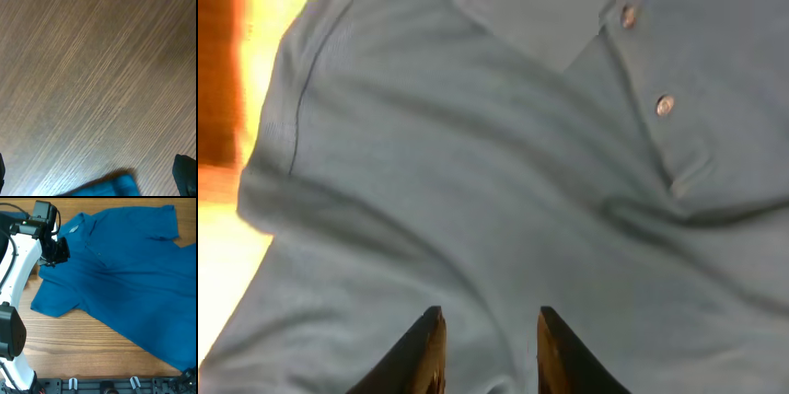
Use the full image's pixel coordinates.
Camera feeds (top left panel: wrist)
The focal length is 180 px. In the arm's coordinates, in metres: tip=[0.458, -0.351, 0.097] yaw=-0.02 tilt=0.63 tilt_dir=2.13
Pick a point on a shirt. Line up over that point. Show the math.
Shirt: pixel (105, 187)
Where the gripper would land: (128, 137)
Offset right in the image: about -0.027 m
Offset up in the image: about -0.057 m
Image right, in the arm's axes = (cos(yaw), sin(yaw)) = (cos(-0.02), sin(-0.02)) = (1.000, -0.020)
Image up, in the arm's axes = (-sin(yaw), cos(yaw)) = (0.020, 1.000)
Move = offset right * image right + offset up * image up = -0.027 * (1.000, -0.020) + (-0.057) * (0.020, 1.000) = (-0.028, -0.056) m
New position = tip + move = (0.458, -0.351) + (-0.028, -0.056) = (0.430, -0.407) m
Distance to move = sqrt((-0.028)^2 + (-0.056)^2) = 0.063 m
Lined up before moving (within 0.02 m)? 0.063 >= 0.02, so no
